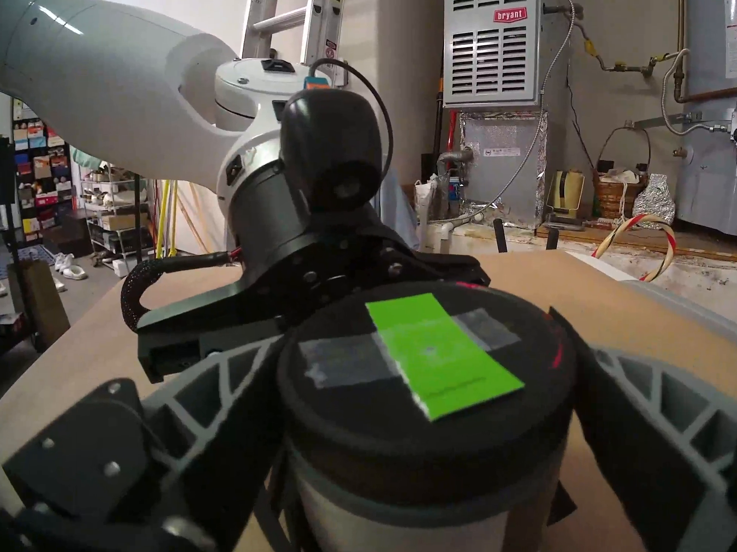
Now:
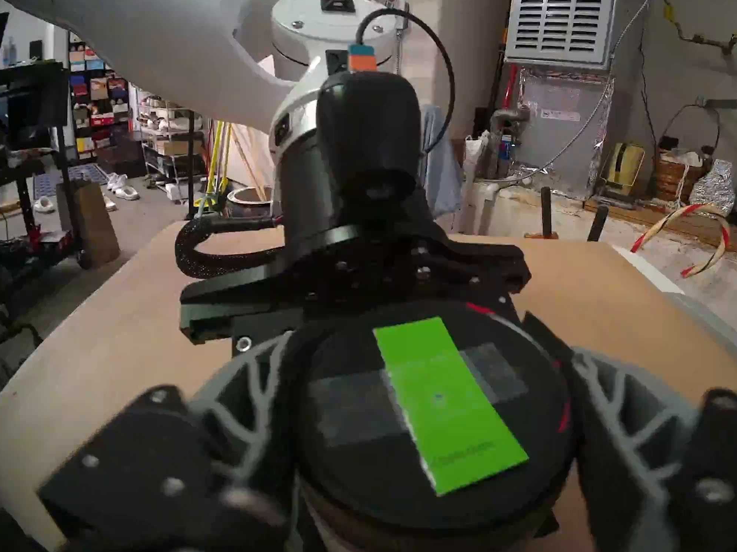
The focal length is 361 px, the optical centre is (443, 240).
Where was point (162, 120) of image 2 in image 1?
[106, 195]
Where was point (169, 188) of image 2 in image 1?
[117, 265]
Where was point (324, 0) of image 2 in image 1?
moved
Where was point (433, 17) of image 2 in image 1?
[371, 72]
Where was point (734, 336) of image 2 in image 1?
[693, 305]
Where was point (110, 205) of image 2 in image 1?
[59, 285]
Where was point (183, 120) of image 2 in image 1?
[127, 193]
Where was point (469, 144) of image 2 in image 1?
[419, 188]
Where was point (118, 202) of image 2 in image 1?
[66, 283]
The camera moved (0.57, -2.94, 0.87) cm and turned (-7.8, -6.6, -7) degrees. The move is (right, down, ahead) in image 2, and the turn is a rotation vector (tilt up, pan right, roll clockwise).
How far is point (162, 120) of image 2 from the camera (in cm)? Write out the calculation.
Same point in image 1: (106, 195)
Lens distortion: too large to triangulate
Estimated depth ≈ 247.1 cm
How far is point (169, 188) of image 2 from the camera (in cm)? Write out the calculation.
Same point in image 1: (117, 265)
Lens distortion: too large to triangulate
Estimated depth ≈ 257.9 cm
